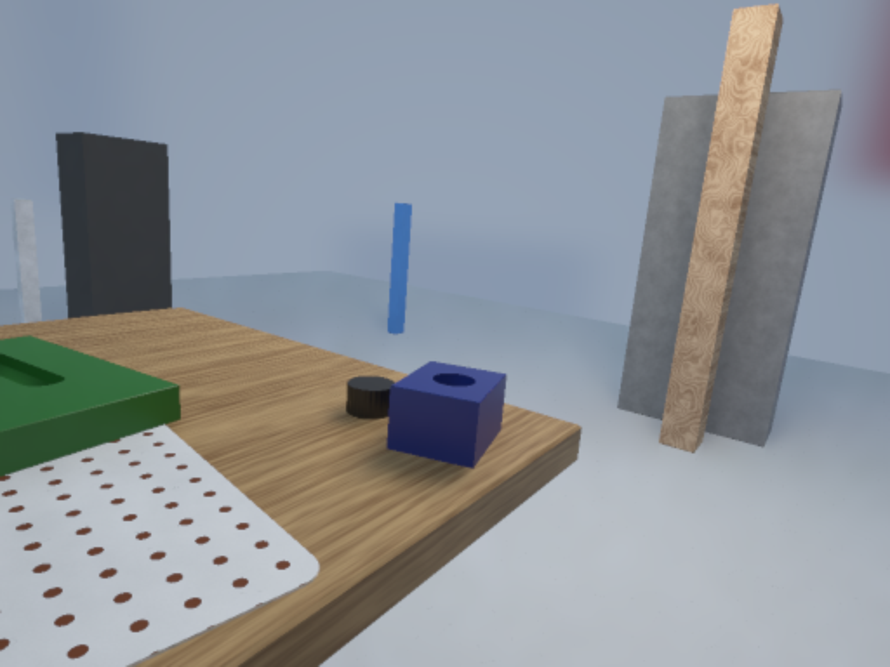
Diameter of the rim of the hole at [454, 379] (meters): 0.027
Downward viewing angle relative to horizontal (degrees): 13
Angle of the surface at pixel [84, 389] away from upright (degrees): 90
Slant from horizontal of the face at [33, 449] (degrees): 90
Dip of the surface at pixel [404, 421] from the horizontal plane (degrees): 90
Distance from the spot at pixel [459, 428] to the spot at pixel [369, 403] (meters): 0.083
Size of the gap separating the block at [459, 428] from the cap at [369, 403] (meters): 0.020
